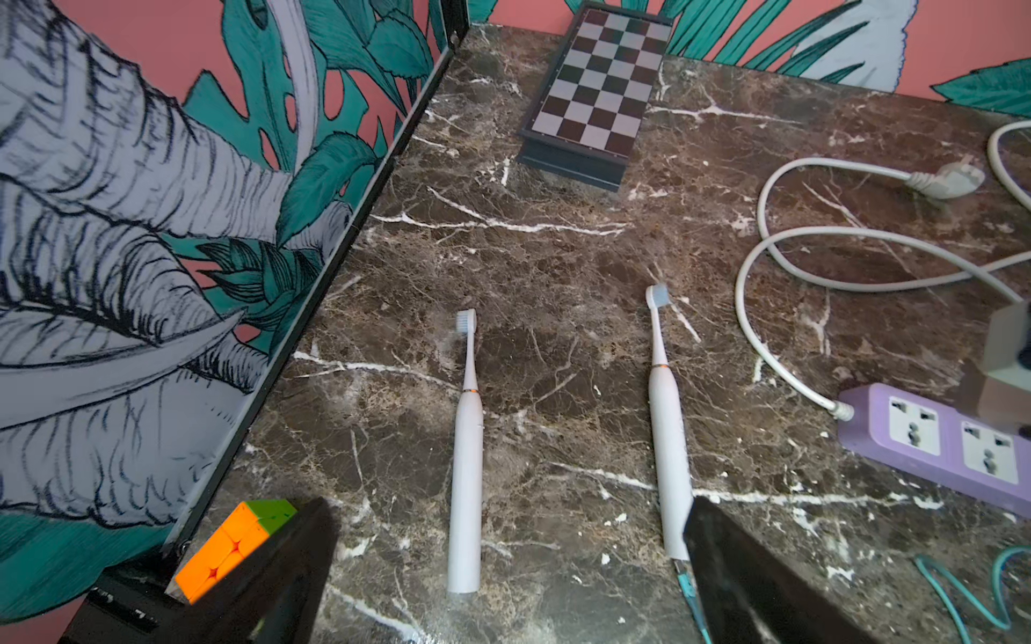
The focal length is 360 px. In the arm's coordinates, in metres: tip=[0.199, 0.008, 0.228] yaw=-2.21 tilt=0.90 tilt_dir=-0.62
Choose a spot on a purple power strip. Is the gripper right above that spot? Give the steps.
Purple power strip: pixel (864, 434)
Going straight down, the gripper lands at: (512, 497)
Error right in the image ~ 0.276 m
Error up in the image ~ 0.042 m
Image right, in the arm's axes = (cos(yaw), sin(yaw)) = (cos(-2.21), sin(-2.21)) = (-0.597, -0.803)
Image up, in the arm's axes = (-sin(yaw), cos(yaw)) = (0.803, -0.597)
Move = error right * image right + error up * image up = 0.276 * (-0.597, -0.803) + 0.042 * (0.803, -0.597) = (-0.131, -0.247) m
New position = tip + move = (0.199, 0.008) + (-0.131, -0.247) = (0.068, -0.239) m
Distance to move = sqrt((-0.131)**2 + (-0.247)**2) = 0.280 m
Lined up (within 0.02 m)? 0.280 >= 0.02, so no
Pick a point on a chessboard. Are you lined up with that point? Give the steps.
Chessboard: pixel (581, 124)
Going straight down, the gripper lands at: (512, 497)
Error right in the image ~ 0.081 m
Error up in the image ~ 0.353 m
Image right, in the arm's axes = (cos(yaw), sin(yaw)) = (cos(-2.21), sin(-2.21)) = (-0.597, -0.803)
Image up, in the arm's axes = (-sin(yaw), cos(yaw)) = (0.803, -0.597)
Move = error right * image right + error up * image up = 0.081 * (-0.597, -0.803) + 0.353 * (0.803, -0.597) = (0.235, -0.276) m
New position = tip + move = (0.199, 0.008) + (0.235, -0.276) = (0.434, -0.268) m
Distance to move = sqrt(0.235**2 + (-0.276)**2) = 0.362 m
Lined up (within 0.02 m)? 0.362 >= 0.02, so no
